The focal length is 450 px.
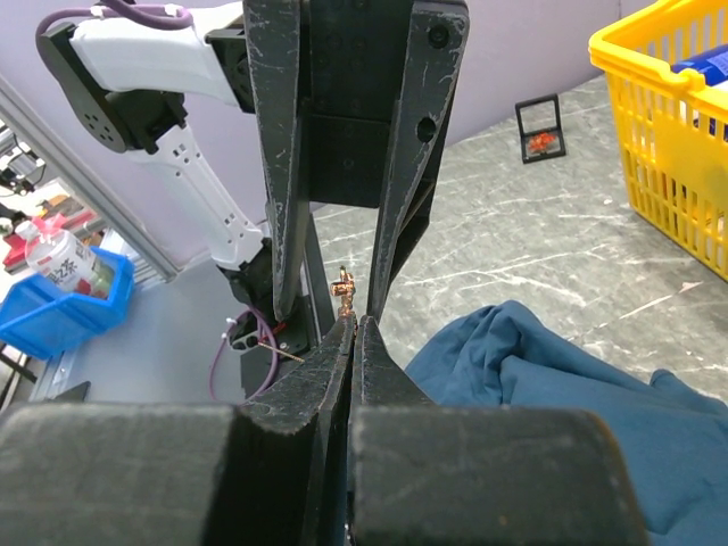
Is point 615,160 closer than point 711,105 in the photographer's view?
No

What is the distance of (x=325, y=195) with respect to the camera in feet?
0.722

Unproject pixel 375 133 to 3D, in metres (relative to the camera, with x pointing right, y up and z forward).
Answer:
(0.001, 0.060, 0.195)

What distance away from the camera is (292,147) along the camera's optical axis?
172 mm

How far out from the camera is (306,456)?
0.157ft

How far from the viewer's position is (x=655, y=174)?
0.503 meters

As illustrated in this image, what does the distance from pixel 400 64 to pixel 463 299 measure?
470mm

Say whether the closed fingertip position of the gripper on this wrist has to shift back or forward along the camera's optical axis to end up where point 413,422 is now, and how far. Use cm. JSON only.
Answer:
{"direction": "back", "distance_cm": 11.6}

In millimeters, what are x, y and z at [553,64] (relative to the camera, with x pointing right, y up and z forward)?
(355, 406, 870)

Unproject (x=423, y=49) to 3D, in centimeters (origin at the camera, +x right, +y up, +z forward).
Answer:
(1.8, 7.9, 15.9)

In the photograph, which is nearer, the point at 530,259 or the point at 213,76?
the point at 213,76

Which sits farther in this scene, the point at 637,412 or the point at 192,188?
the point at 192,188

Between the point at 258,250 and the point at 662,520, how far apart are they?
513mm

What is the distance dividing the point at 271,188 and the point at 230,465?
5.97 inches

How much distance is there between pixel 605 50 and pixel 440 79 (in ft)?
1.286

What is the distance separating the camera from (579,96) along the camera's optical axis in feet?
2.757

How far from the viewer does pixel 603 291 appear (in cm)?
54.0

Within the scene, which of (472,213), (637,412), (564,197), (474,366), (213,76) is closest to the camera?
(213,76)

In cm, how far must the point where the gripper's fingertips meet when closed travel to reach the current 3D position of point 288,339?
55.0

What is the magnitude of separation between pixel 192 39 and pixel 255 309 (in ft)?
1.425

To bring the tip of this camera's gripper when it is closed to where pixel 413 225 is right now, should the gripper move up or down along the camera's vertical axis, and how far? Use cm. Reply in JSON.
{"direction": "up", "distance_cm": 4.0}

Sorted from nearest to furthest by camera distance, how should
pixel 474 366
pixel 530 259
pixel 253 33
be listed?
pixel 253 33 < pixel 474 366 < pixel 530 259

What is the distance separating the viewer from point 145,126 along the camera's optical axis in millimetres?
452

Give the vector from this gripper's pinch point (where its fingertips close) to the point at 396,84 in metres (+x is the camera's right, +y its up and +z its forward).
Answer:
(0.015, 0.093, 0.029)

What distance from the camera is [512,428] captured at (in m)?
0.033

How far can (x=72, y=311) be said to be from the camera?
840 mm

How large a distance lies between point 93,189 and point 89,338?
0.307 m
